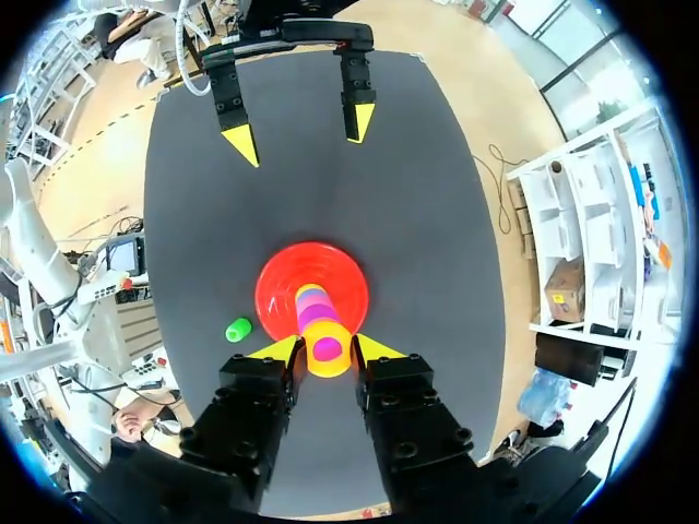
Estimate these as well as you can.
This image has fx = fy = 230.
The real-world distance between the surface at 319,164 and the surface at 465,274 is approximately 332 mm.
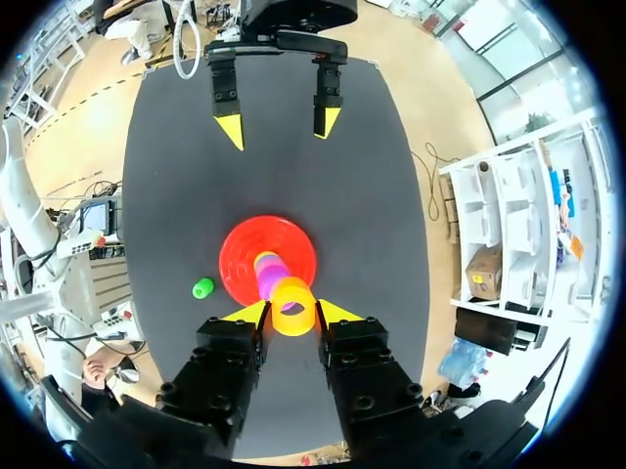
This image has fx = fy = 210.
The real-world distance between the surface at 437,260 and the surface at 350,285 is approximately 1335 mm.
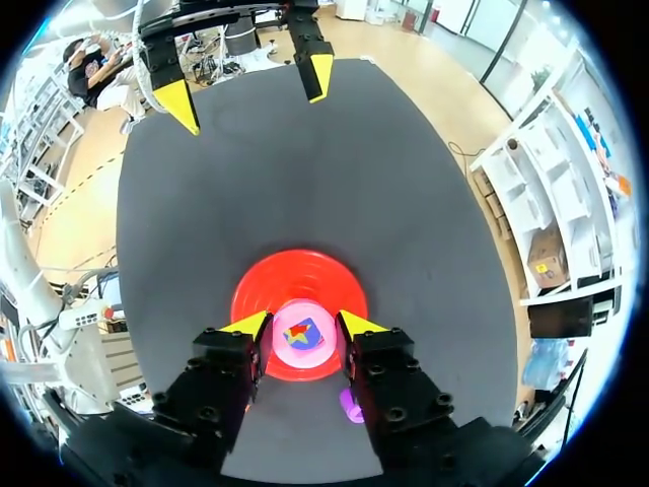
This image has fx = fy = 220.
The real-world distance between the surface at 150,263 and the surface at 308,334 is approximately 307 mm.
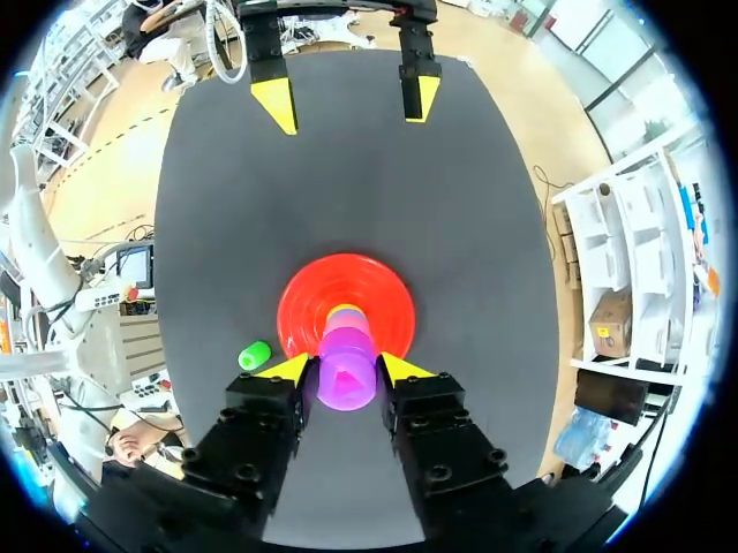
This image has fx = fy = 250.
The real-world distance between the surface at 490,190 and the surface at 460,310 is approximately 204 mm.
